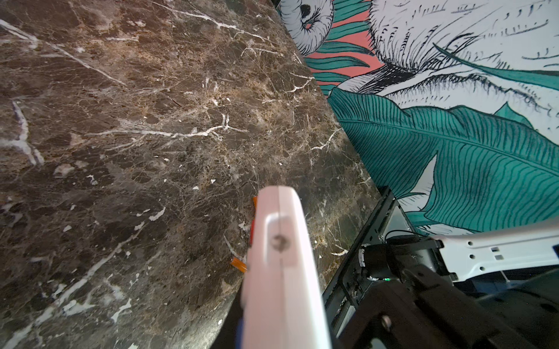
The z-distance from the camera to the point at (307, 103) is 21.5 inches.
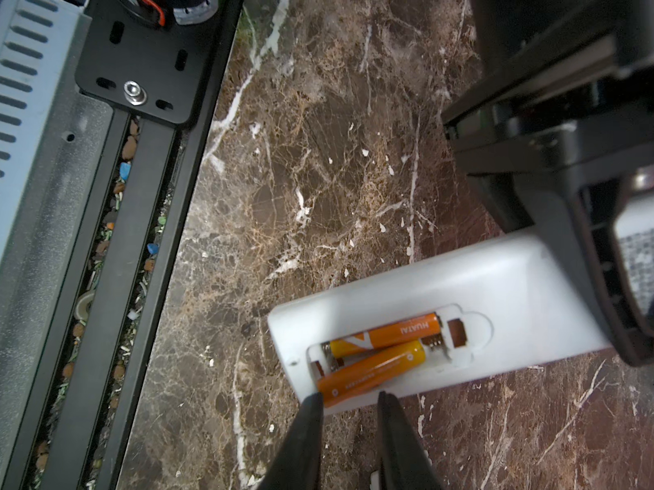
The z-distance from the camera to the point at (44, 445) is 7.7 inches.
